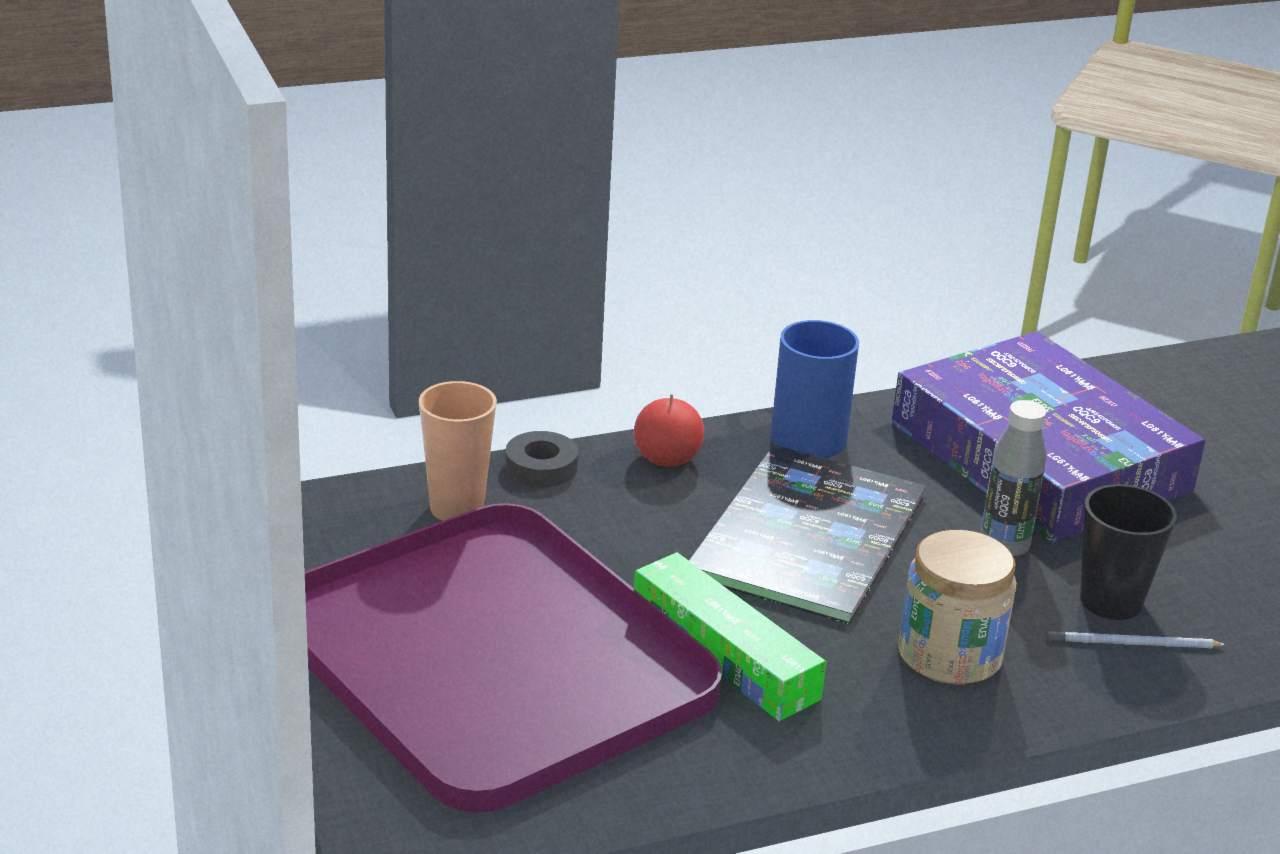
> Depth difference? the spot at <1214, 276> vs. the box at pixel <1075, 429>.
7.3 feet
> What distance is the cup at pixel <1122, 548> from the camera at?
5.6 feet
> depth of the book at pixel <809, 533>
6.0 feet
> What's the 3D distance the box at pixel <1075, 429> to the cup at pixel <1122, 548>?
0.7 feet
> What's the spatial distance between the spot at <391, 172> and the book at pixel <809, 533>?
5.3 feet
> What distance separates the spot at <535, 424> from the spot at <973, 397>?
5.4 feet
